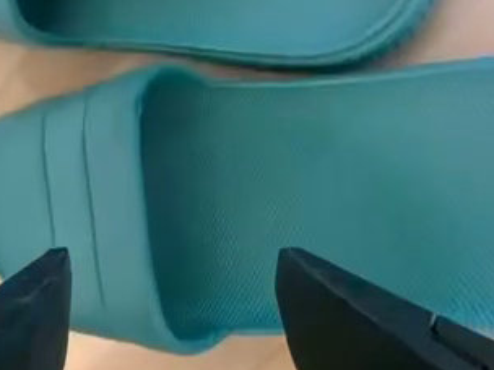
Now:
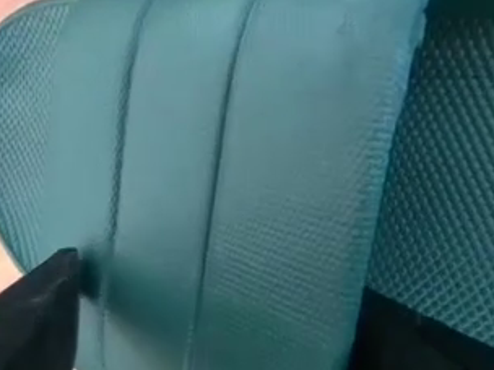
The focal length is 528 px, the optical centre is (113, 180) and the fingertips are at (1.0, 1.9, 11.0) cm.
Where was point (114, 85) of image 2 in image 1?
[38, 165]
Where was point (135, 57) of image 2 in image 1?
[44, 148]
